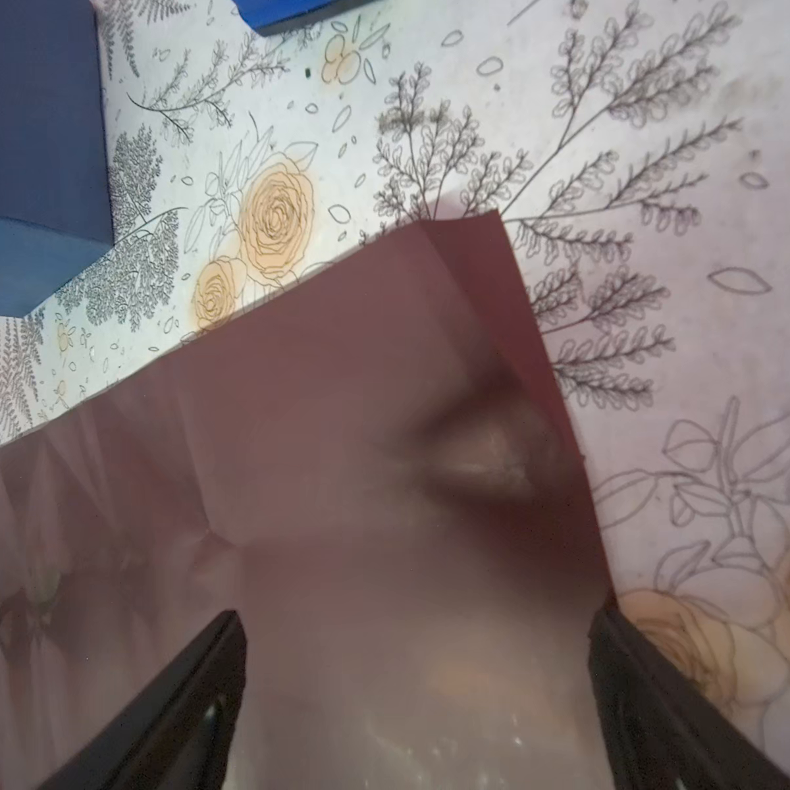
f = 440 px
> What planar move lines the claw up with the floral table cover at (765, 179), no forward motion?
Right 6.6 centimetres, up 8.2 centimetres
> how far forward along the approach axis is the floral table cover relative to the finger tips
2.8 centimetres
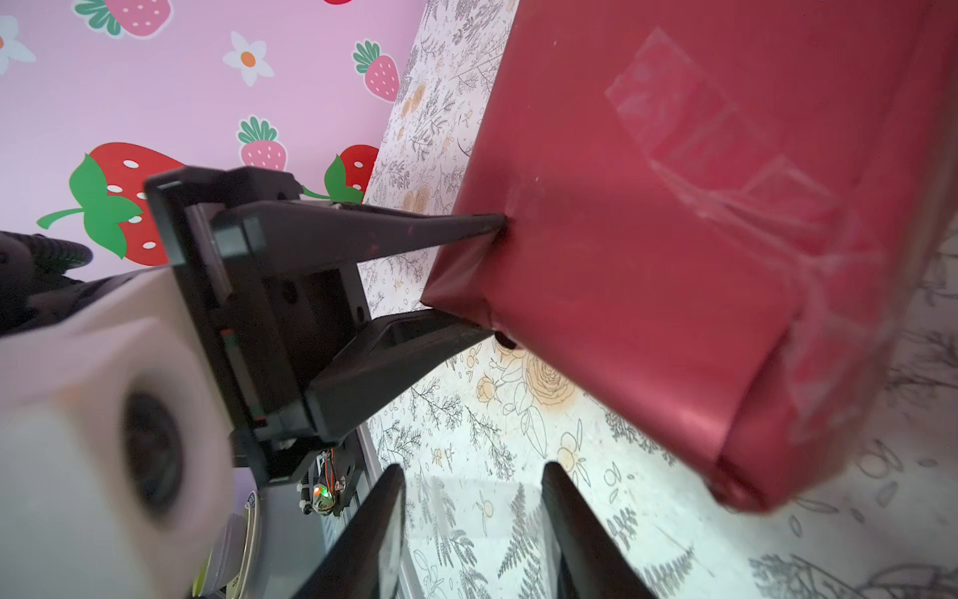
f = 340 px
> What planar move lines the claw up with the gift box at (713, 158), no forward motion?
Right 5.1 centimetres, up 7.9 centimetres
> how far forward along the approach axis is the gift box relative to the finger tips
1.1 centimetres
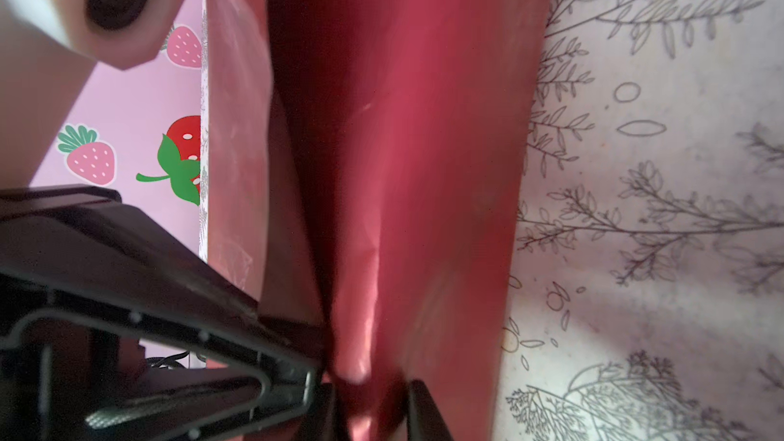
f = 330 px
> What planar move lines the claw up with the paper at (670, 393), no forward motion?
Right 8.6 centimetres, up 0.3 centimetres
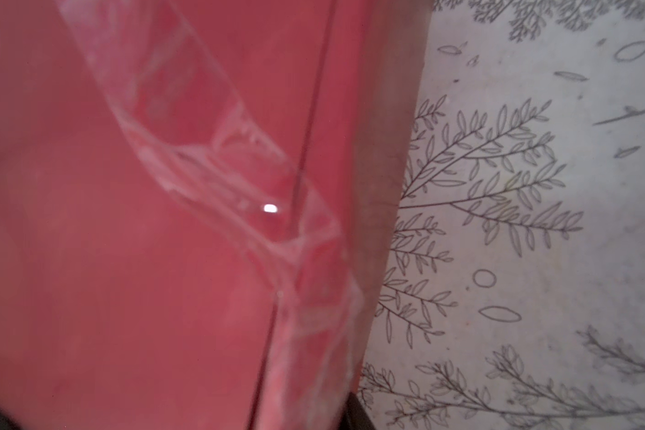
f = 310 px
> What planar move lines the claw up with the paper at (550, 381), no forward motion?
Right 7.9 centimetres, up 0.8 centimetres
